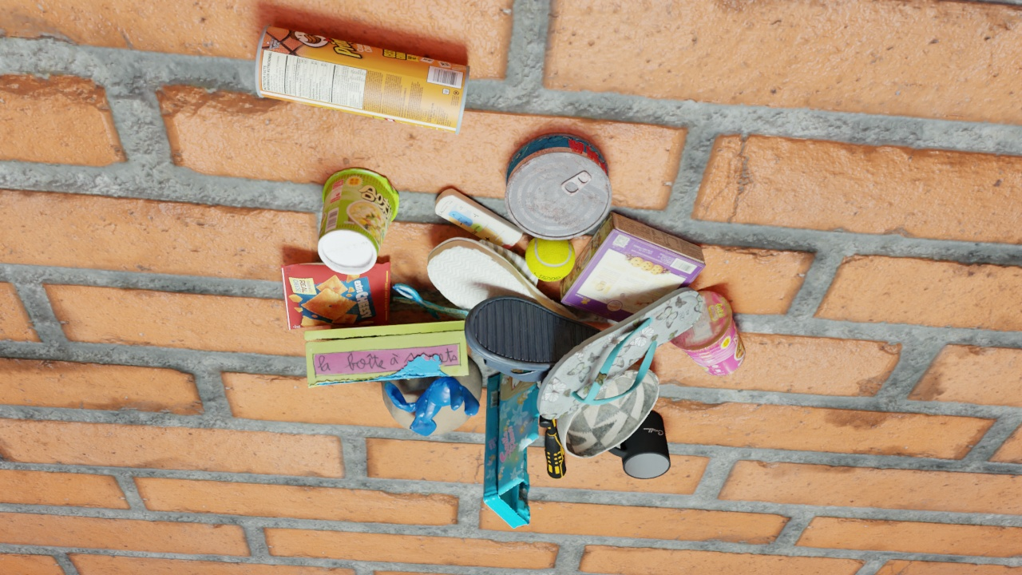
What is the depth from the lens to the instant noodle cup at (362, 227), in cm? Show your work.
Opposite edges: (356, 167), (356, 274)
Actual span across the line of sight ≈ 13.2 cm
Apparent span = 274 - 167 = 107 px
Focal length ≈ 730 px
Depth = focal length × actual span / apparent span = 730 × 13.2 / 107 = 90.1 cm
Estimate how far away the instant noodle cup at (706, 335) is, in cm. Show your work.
Opposite edges: (727, 299), (692, 360)
Actual span across the line of sight ≈ 10.0 cm
Apparent span = √((727 - 692)² + (360 - 299)²) = 70 px
Depth = focal length × actual span / apparent span = 730 × 10.0 / 70 = 104.3 cm
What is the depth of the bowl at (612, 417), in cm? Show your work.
Opposite edges: (565, 450), (658, 379)
Actual span across the line of sight ≈ 18.2 cm
Apparent span = √((658 - 565)² + (450 - 379)²) = 117 px
Depth = focal length × actual span / apparent span = 730 × 18.2 / 117 = 113.6 cm
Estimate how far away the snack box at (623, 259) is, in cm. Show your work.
Opposite edges: (587, 242), (690, 283)
Actual span across the line of sight ≈ 15.1 cm
Apparent span = √((690 - 587)² + (283 - 242)²) = 111 px
Depth = focal length × actual span / apparent span = 730 × 15.1 / 111 = 99.3 cm
